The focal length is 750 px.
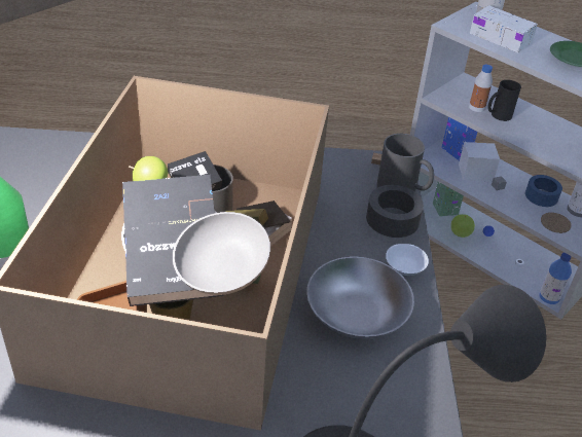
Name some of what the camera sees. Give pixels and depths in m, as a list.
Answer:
- bowl (406, 259): 1.470 m
- mug (403, 166): 1.552 m

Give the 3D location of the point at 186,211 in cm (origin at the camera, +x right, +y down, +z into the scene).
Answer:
(-17.6, -1.2, 126.6)

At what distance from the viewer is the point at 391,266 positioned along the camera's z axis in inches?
56.09

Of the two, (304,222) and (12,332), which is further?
(304,222)

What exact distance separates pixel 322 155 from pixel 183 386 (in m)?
0.583

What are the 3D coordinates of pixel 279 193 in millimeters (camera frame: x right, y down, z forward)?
(-25, -53, 1599)

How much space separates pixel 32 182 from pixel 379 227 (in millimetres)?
733

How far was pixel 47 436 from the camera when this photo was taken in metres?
1.142

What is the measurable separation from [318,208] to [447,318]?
991mm

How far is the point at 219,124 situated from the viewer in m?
1.542

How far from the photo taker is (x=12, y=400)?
1185mm

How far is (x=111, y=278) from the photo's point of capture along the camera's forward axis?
1.387 m

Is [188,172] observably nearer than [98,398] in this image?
No

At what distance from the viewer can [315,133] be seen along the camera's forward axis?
151.2 centimetres

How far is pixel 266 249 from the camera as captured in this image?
118.3cm

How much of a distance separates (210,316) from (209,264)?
0.524 ft

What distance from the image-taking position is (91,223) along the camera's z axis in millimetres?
1397

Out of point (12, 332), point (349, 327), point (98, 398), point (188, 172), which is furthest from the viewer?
point (188, 172)
